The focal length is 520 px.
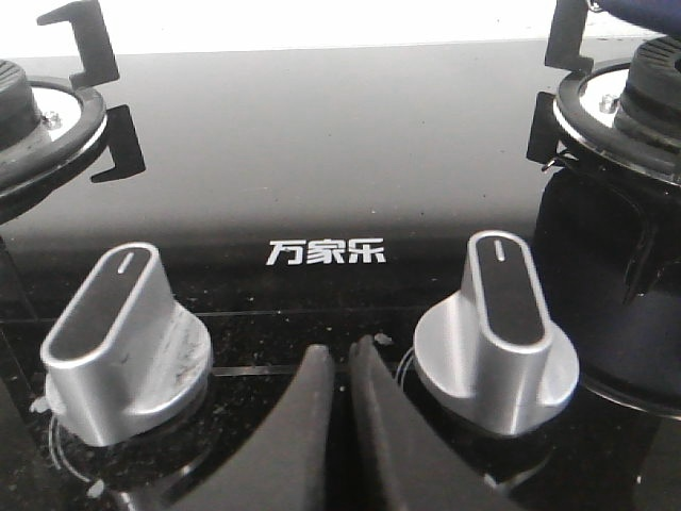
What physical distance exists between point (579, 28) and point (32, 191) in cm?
30.5

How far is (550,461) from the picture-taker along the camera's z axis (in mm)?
133

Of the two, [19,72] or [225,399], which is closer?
[225,399]

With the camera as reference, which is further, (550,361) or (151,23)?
(151,23)

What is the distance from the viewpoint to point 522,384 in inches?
4.61

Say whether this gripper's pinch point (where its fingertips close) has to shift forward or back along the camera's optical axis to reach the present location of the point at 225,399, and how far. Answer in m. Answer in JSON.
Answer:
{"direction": "forward", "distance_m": 0.036}

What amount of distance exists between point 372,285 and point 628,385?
83 mm

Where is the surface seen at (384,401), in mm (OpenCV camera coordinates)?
(7, 28, 88)

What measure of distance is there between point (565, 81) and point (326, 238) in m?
0.192

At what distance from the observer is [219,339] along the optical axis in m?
0.172

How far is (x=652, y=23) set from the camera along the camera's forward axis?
22.5 centimetres

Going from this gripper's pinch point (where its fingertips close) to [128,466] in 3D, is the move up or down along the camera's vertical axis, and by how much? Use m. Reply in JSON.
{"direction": "down", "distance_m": 0.027}

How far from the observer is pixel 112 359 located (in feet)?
0.400

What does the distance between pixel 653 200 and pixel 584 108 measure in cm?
8.2

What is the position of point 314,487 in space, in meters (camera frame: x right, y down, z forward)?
(-0.003, 0.030, 0.064)

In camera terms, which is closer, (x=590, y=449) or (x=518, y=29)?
(x=590, y=449)

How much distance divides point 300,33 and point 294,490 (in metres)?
0.501

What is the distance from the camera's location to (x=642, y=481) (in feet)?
0.418

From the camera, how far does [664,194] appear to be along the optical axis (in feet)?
0.737

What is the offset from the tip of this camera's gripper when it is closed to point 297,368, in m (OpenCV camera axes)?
(-0.013, 0.008, 0.043)

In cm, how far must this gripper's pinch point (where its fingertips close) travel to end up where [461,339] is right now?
3.5

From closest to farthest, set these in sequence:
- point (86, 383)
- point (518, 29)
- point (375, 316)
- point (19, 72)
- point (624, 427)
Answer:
point (86, 383), point (624, 427), point (375, 316), point (19, 72), point (518, 29)

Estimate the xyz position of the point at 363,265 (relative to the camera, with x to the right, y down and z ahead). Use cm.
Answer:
(0.8, 1.2, 19.9)

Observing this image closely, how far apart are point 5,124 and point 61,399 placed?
0.678 ft

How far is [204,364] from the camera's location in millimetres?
143

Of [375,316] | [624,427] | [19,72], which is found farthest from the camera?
[19,72]

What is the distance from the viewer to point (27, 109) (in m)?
0.290
